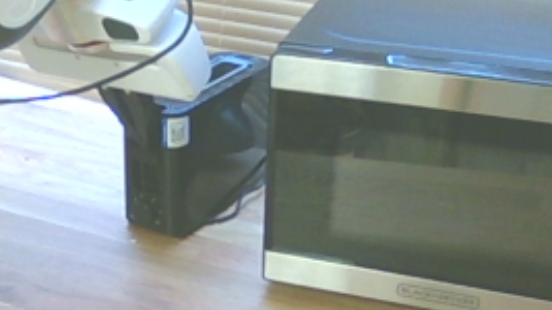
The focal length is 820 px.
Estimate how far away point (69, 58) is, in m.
0.771
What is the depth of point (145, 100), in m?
0.792
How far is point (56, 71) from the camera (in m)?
0.797
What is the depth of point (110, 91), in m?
0.798
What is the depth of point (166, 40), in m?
0.685
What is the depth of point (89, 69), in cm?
76.9
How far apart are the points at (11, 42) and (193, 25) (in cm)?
16.5
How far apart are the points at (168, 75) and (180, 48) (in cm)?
3.7
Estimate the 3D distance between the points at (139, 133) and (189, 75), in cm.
14.7
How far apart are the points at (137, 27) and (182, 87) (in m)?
0.080
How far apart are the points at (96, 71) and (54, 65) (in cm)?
5.0
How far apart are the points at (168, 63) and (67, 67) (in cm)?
13.1
